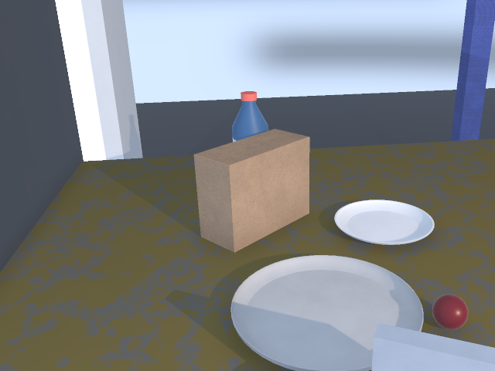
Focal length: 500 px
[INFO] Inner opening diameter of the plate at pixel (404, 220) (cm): 16.6
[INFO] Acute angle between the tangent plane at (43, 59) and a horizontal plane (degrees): 90
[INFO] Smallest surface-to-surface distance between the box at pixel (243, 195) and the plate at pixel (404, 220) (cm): 5.6
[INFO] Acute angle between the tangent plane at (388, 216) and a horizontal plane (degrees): 0
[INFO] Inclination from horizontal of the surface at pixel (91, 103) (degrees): 90
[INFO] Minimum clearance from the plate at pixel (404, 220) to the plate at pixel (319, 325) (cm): 6.9
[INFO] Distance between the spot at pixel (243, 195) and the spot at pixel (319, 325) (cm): 25.4
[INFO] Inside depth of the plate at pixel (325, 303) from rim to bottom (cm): 1.5
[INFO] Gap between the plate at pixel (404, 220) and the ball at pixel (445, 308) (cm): 16.6
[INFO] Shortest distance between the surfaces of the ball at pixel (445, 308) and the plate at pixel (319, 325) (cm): 1.1
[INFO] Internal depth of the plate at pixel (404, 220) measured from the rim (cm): 1.2
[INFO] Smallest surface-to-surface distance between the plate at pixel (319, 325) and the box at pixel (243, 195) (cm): 9.3
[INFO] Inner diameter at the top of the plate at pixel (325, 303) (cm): 24.2
